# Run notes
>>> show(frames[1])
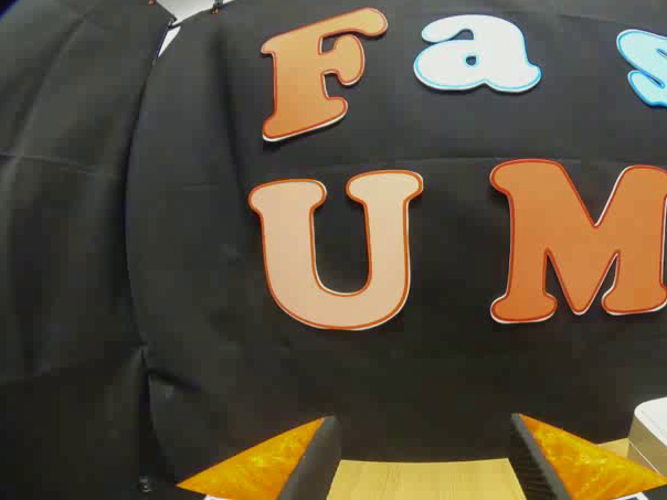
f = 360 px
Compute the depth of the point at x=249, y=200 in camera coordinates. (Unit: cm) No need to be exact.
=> The point at x=249, y=200 appears at a camera distance of 60 cm.
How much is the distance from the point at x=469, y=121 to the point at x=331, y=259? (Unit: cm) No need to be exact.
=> In the real scene, the point at x=469, y=121 and the point at x=331, y=259 are separated by 32 cm, point to point.
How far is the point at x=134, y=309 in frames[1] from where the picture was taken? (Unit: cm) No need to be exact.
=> Relative to the camera, the point at x=134, y=309 in frames[1] sits at a depth of 59 cm.
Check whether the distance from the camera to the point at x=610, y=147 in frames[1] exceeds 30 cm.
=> yes
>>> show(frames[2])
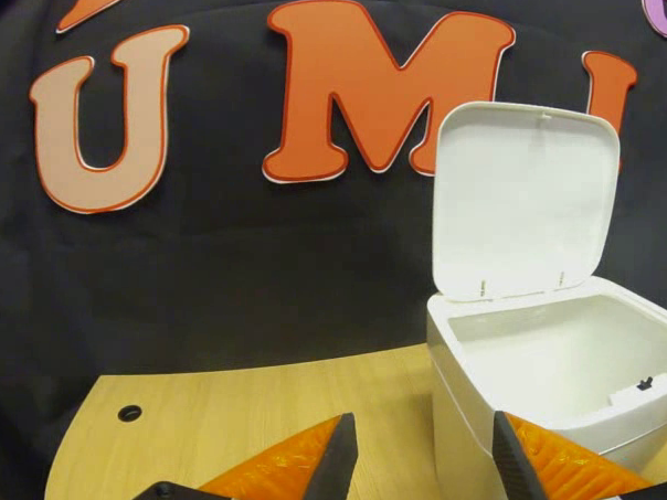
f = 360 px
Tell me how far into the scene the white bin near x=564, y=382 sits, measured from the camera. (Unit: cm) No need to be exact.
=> In camera coordinates, the white bin near x=564, y=382 has a depth of 32 cm.
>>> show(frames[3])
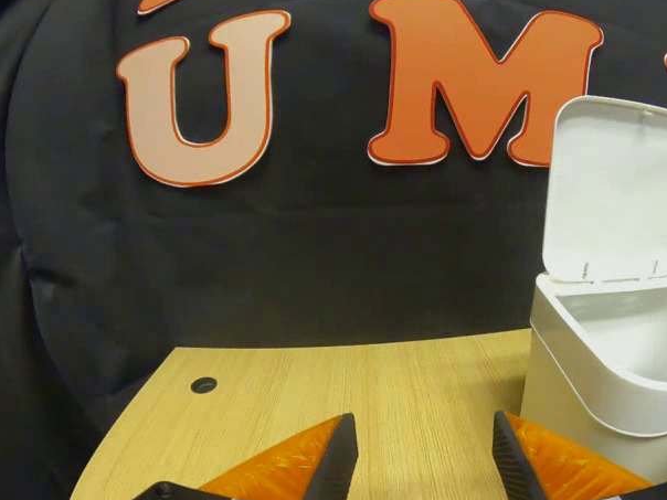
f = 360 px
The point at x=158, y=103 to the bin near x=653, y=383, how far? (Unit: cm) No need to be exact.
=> The Euclidean distance from the point at x=158, y=103 to the bin near x=653, y=383 measures 64 cm.
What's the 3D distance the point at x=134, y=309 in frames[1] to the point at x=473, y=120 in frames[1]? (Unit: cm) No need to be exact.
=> The Euclidean distance from the point at x=134, y=309 in frames[1] to the point at x=473, y=120 in frames[1] measures 69 cm.
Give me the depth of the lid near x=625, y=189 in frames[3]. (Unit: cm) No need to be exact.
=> The lid near x=625, y=189 in frames[3] lies at roughly 24 cm from the camera.
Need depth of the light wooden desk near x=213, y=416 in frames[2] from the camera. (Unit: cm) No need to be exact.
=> From where the picture was taken, the light wooden desk near x=213, y=416 in frames[2] is about 54 cm away.
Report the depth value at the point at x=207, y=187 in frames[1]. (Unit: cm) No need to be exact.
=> The camera's distance to the point at x=207, y=187 in frames[1] comes out to 61 cm.
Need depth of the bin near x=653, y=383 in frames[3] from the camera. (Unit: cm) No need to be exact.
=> The camera depth at the bin near x=653, y=383 in frames[3] is 12 cm.
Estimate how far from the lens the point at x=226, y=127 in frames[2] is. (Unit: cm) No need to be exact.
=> The distance from the camera to the point at x=226, y=127 in frames[2] is 44 cm.
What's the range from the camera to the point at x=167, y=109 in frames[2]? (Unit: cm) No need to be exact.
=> Judging by eye, the point at x=167, y=109 in frames[2] is 41 cm from the camera.
